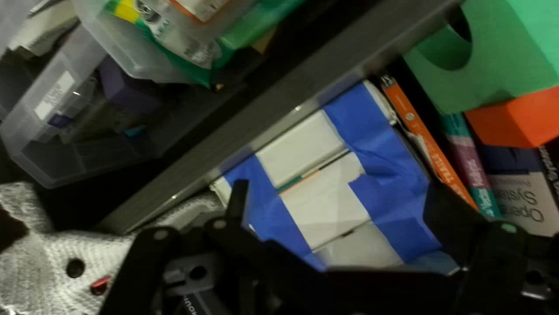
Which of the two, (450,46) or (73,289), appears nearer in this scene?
(450,46)

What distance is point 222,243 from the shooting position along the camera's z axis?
0.341 feet

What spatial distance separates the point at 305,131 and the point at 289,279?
0.830 ft

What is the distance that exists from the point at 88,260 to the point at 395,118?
0.334 meters

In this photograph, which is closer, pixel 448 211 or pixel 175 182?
pixel 448 211

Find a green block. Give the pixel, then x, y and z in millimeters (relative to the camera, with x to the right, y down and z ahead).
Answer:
[493,65], at (148, -64, 222)

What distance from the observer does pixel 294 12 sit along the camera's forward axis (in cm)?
37.5

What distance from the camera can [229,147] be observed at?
26.0 centimetres

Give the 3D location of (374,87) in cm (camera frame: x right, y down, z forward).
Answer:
(8.9, -6.5, 30.0)

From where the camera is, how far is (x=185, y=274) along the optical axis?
0.359 ft

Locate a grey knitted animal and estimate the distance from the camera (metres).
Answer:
(74,245), 0.314 metres

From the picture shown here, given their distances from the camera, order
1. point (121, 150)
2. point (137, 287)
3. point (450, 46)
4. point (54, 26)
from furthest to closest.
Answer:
point (121, 150), point (54, 26), point (450, 46), point (137, 287)

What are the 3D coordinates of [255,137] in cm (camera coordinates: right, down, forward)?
(-1.9, -1.6, 25.0)

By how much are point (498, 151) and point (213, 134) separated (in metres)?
0.300

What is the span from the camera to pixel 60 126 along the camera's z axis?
1.543ft

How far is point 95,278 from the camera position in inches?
13.58

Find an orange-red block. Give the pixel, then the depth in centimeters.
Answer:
(515,118), 22.2 centimeters

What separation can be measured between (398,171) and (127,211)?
0.264 meters

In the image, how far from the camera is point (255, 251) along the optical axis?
9.3 cm

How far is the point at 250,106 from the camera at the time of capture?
0.244m
